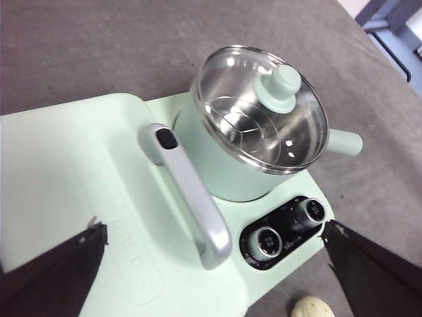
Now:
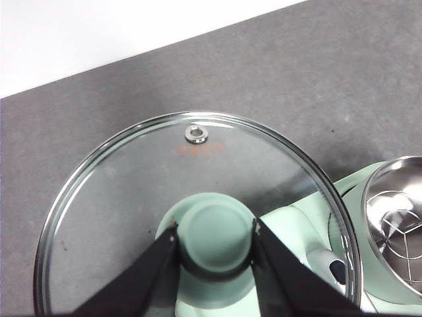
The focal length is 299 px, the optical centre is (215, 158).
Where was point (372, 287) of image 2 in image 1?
[206, 178]
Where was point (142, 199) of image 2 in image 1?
out of view
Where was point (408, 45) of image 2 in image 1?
[267, 15]
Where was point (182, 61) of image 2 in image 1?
out of view
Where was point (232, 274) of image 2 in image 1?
moved
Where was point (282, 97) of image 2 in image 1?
[144, 25]
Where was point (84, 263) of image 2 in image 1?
out of view
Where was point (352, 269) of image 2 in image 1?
moved
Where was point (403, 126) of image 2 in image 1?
hidden
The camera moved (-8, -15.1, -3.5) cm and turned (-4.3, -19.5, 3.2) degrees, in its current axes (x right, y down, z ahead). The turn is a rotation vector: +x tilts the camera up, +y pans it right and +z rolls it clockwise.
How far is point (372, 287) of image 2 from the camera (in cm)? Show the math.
Same point in image 1: (206, 178)
Lens distortion: small
With the camera's turn undone = (206, 178) rotated by (4.3, 19.5, -3.2) degrees = (311, 153)
Disparity in y = 153 - 287 = -134 px
Pixels from centre = 153 - 158 = -5 px
Depth = (focal length * move down - pixels from centre * move ahead) / disparity = (299 * (-15.1) - (-5) * (-3.5)) / (-134) = (-4514.9 - 17.5) / (-134) = -4532.4 / (-134) = 33.8 cm
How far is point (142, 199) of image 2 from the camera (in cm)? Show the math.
Same point in image 1: out of view, so can't triangulate
Depth by eye ≈ 42.9 cm
